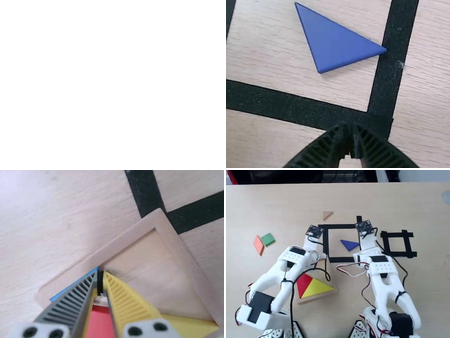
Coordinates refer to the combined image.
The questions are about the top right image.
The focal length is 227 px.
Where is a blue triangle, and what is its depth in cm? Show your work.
Location: (335, 45)
Edge pixels: (317, 71), (341, 25)
Apparent size = √((341 − 317)² + (71 − 25)²) = 52 px
Physical size ≈ 3.3 cm
Distance = focal length × physical size ÷ apparent size = 227 × 3.3 ÷ 52 = 14.4 cm
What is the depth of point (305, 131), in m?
0.154
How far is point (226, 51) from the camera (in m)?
0.150
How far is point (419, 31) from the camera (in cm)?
16.1
